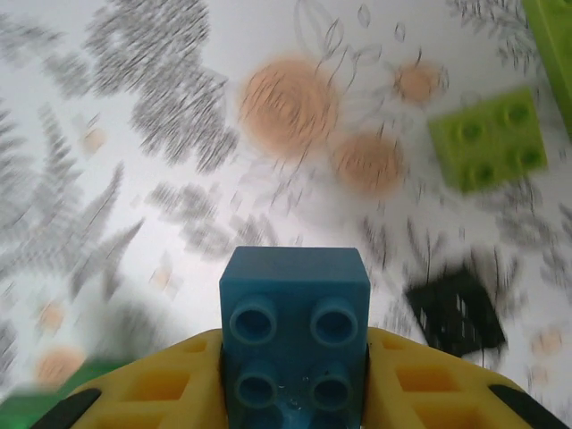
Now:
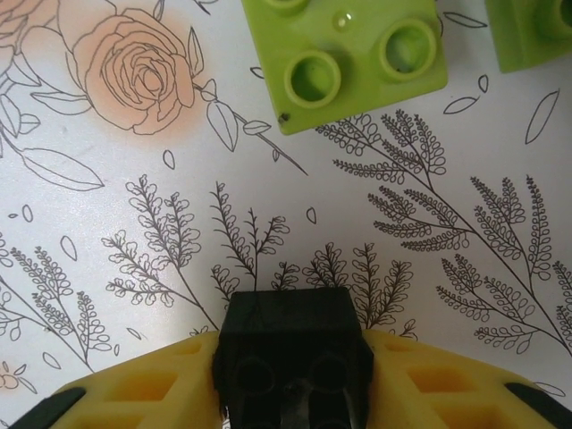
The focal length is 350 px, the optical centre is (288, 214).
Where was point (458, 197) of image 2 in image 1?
[550, 217]
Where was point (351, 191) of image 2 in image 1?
[485, 218]
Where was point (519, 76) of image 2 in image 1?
out of view
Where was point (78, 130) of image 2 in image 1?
[331, 196]
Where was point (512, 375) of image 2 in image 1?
on the gripper
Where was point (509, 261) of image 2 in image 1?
out of view
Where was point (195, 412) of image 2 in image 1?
on the gripper
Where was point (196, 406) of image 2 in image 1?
on the gripper
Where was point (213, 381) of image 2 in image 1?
on the gripper
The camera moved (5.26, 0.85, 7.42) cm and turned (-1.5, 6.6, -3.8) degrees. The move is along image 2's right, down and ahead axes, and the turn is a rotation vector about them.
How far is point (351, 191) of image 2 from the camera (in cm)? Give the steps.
In image 1: (485, 218)
Lens distortion: small
With the camera's turn undone = (485, 218) rotated by (1.5, -6.6, 3.8) degrees = (435, 220)
Disparity in x = 435 - 351 = 84 px
Pixels from centre = 435 - 288 = 147 px
Depth = (focal length × move right - pixels from centre × move ahead) / disparity = (350 × 5.26 - 147 × 7.42) / 84 = (1841 - 1090.74) / 84 = 750.26 / 84 = 8.9 cm
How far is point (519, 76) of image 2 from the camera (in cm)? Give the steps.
In image 1: out of view, so can't triangulate
Estimated depth ≈ 7.9 cm
